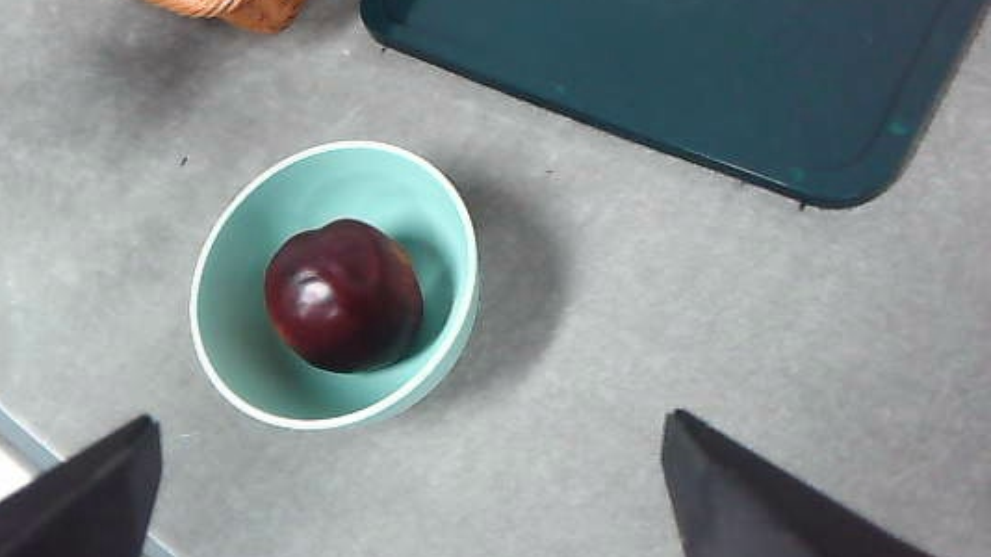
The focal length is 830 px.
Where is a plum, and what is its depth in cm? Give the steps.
Pixel: (342, 283)
Opposite edges: (273, 323), (415, 273)
Apparent size = sqrt((415 - 273)^2 + (323 - 273)^2) = 151 px
True size: about 6.0 cm
Distance = focal length * true size / apparent size = 830 * 6.0 / 151 = 33.0 cm
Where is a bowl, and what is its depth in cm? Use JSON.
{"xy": [379, 184], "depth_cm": 36.5}
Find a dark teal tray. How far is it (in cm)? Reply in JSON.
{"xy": [758, 13], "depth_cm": 36.9}
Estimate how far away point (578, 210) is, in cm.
36.3
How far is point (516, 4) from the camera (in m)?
0.414
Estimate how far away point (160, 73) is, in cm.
47.9
